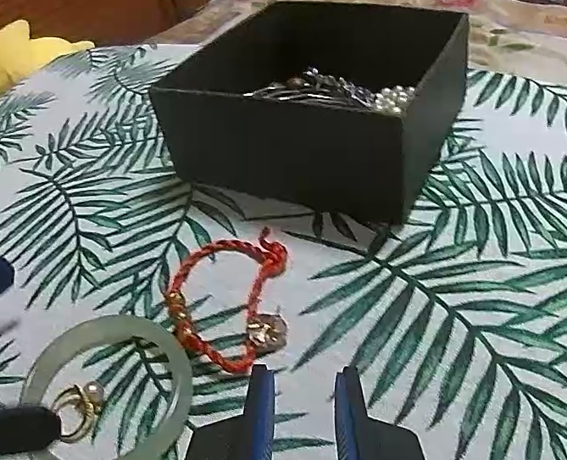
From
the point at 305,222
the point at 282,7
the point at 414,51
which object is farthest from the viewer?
the point at 282,7

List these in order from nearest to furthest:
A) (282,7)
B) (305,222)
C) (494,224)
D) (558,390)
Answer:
(558,390), (494,224), (305,222), (282,7)

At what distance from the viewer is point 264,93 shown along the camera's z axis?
31.3 centimetres

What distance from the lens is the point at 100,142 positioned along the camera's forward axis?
332 mm

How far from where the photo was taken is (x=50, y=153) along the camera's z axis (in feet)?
1.100

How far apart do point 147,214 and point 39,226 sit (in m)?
0.069

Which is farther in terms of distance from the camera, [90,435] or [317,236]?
[317,236]

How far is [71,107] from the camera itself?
39.0 centimetres

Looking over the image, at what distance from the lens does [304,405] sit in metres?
0.169

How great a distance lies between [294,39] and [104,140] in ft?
0.464

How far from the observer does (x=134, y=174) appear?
29.4cm

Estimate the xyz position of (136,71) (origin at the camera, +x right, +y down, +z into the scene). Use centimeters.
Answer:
(-12.4, -13.4, 41.7)

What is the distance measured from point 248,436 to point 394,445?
2.8 centimetres

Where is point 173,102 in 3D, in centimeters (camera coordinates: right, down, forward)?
(-5.2, -6.0, 23.9)

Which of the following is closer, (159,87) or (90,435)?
(90,435)

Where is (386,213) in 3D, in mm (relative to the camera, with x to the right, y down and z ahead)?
(44, -7, 222)

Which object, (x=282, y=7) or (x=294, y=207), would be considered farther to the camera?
(x=282, y=7)

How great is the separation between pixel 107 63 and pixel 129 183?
0.220 meters

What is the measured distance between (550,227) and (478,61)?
89.8 cm

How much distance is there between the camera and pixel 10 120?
1.319 feet

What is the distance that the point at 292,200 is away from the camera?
247 mm

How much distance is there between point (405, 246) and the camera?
21.7 centimetres

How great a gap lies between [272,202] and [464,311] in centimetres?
10.9
